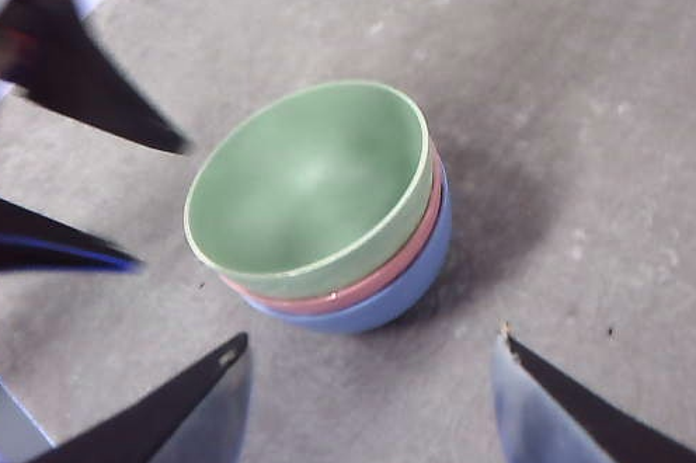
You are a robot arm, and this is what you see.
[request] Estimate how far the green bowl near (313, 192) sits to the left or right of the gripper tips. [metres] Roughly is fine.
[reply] left: 0.04 metres
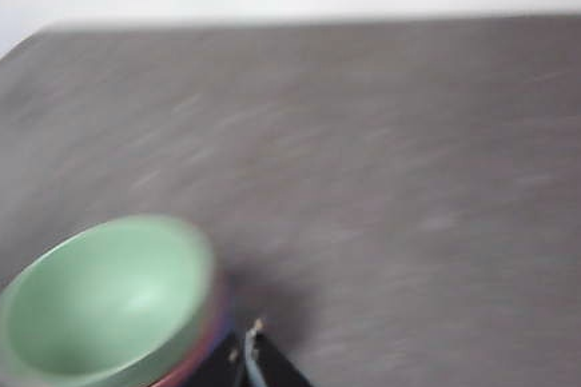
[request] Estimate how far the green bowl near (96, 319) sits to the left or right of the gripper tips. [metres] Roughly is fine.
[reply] left: 0.12 metres
